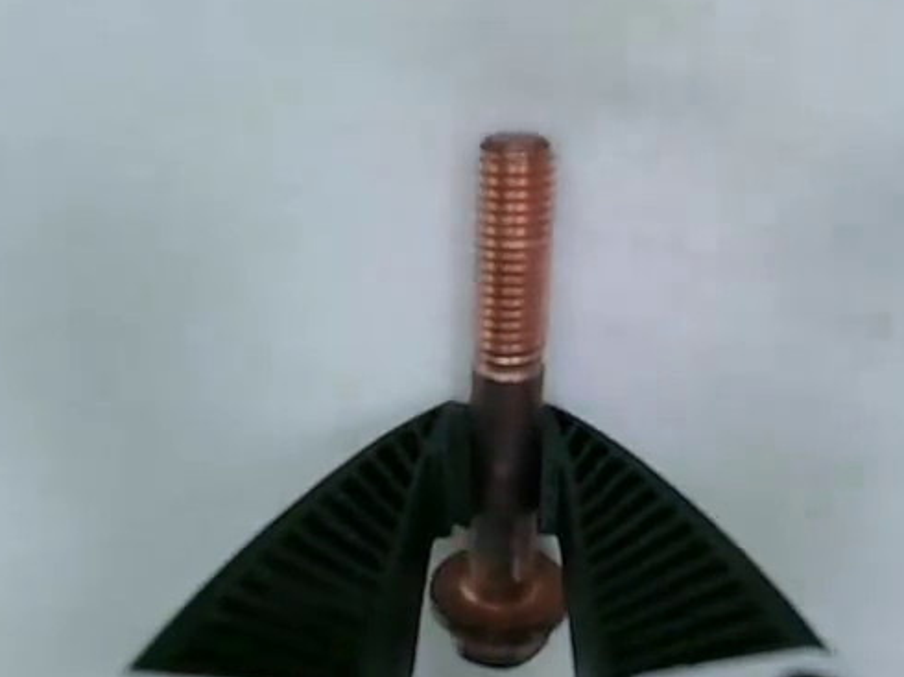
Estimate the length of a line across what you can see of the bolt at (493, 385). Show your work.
Physical size ≈ 7.9 cm
Edges: (488, 137), (499, 666)
Size in pixels = √((499 − 488)² + (666 − 137)²) = 529 px
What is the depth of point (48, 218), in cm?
12.3
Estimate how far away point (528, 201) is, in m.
0.109
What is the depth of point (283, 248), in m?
0.120
